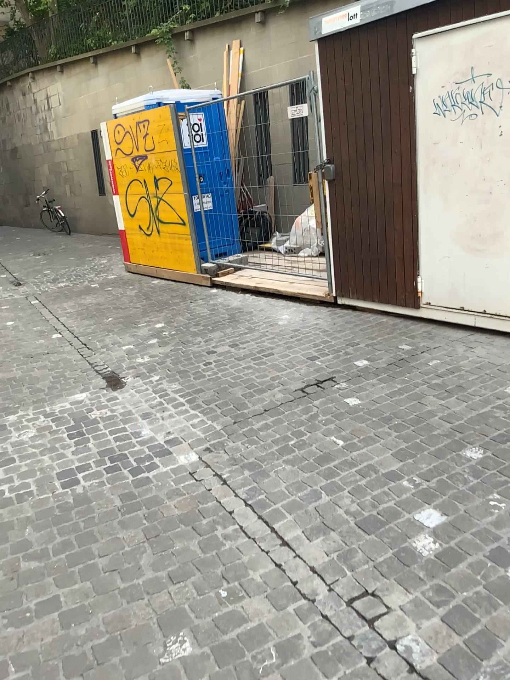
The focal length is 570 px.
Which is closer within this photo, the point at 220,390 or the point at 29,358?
the point at 220,390

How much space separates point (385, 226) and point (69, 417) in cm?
291

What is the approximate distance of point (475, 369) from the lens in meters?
3.70

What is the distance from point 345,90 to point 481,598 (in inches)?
156

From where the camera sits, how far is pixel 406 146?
14.3ft

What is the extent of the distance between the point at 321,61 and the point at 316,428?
3236 millimetres

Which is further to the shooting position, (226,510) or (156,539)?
(226,510)

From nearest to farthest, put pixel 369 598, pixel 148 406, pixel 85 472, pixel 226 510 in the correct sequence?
pixel 369 598 → pixel 226 510 → pixel 85 472 → pixel 148 406

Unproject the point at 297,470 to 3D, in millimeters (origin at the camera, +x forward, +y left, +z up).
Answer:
(2832, -218, -688)

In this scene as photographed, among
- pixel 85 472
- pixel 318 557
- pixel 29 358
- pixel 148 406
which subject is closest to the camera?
pixel 318 557

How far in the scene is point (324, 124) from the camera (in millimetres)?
4977

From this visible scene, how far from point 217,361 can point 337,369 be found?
95 cm

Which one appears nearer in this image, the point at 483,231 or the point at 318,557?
the point at 318,557

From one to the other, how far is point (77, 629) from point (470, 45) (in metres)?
4.02

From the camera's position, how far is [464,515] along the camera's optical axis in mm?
2354

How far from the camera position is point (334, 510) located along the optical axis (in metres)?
2.50

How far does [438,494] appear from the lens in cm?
251

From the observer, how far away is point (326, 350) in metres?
4.36

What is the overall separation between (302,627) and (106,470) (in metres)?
1.46

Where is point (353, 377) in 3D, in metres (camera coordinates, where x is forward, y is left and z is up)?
(3.84, -0.68, -0.30)

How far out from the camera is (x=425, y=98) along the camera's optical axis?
4.11m

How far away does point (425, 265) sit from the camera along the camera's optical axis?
4555mm

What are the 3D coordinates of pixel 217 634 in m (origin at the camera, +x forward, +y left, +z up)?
(1.90, 0.12, -1.02)
